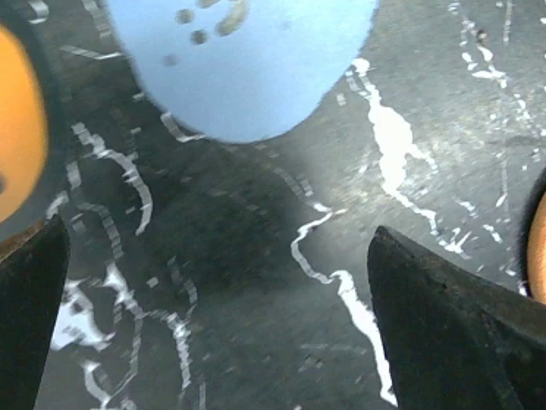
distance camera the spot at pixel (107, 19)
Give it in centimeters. 16.8
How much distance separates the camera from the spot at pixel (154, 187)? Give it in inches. 7.2
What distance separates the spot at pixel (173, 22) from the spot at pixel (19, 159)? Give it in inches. 2.5
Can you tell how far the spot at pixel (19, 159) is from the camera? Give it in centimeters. 17.4
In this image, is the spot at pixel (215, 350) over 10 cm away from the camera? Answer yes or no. Yes.
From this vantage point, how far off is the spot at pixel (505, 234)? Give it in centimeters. 20.2
